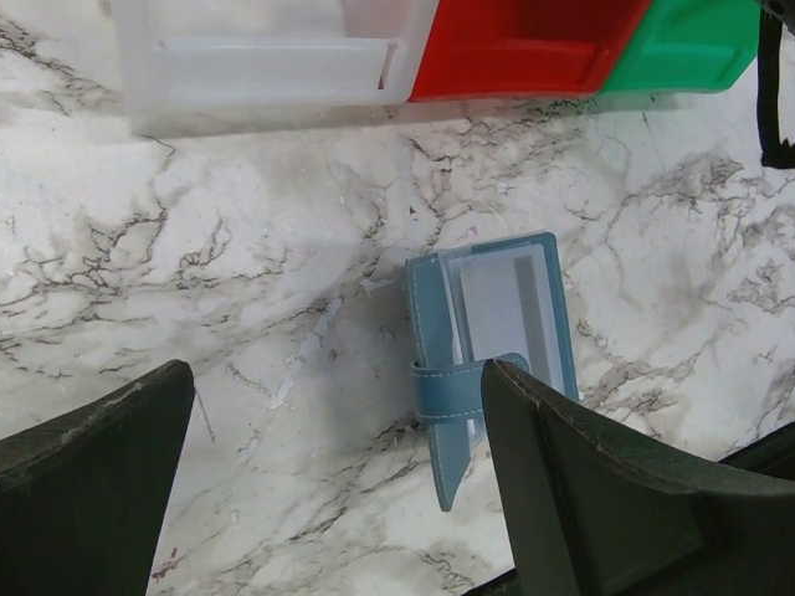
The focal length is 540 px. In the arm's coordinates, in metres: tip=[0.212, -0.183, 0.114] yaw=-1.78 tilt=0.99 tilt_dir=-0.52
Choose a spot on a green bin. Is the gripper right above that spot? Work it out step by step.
Green bin: pixel (695, 42)
Going straight down, the gripper lands at: (251, 356)
Error right in the image ≈ 0.236 m
Error up in the image ≈ 0.173 m
Image right, in the arm's axes = (cos(yaw), sin(yaw)) = (cos(-1.78), sin(-1.78)) = (-0.208, -0.978)
Image up, in the arm's axes = (-sin(yaw), cos(yaw)) = (0.978, -0.208)
Move = error right * image right + error up * image up = 0.236 * (-0.208, -0.978) + 0.173 * (0.978, -0.208) = (0.120, -0.267) m
Goal = tip + move = (0.212, -0.183) + (0.120, -0.267) = (0.332, -0.450) m
Length of the move = sqrt(0.120^2 + (-0.267)^2) = 0.293 m
Lined up (within 0.02 m)? 0.293 >= 0.02, so no
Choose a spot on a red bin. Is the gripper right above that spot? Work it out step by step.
Red bin: pixel (508, 46)
Going straight down, the gripper lands at: (251, 356)
Error right in the image ≈ 0.106 m
Error up in the image ≈ 0.142 m
Image right, in the arm's axes = (cos(yaw), sin(yaw)) = (cos(-1.78), sin(-1.78)) = (-0.208, -0.978)
Image up, in the arm's axes = (-sin(yaw), cos(yaw)) = (0.978, -0.208)
Move = error right * image right + error up * image up = 0.106 * (-0.208, -0.978) + 0.142 * (0.978, -0.208) = (0.117, -0.133) m
Goal = tip + move = (0.212, -0.183) + (0.117, -0.133) = (0.329, -0.316) m
Length of the move = sqrt(0.117^2 + (-0.133)^2) = 0.177 m
Lined up (within 0.02 m)? 0.177 >= 0.02, so no
